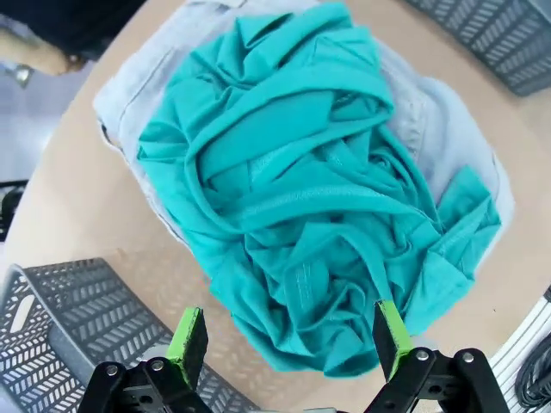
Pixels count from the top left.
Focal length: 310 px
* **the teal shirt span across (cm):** 14.2
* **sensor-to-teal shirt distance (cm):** 15.6
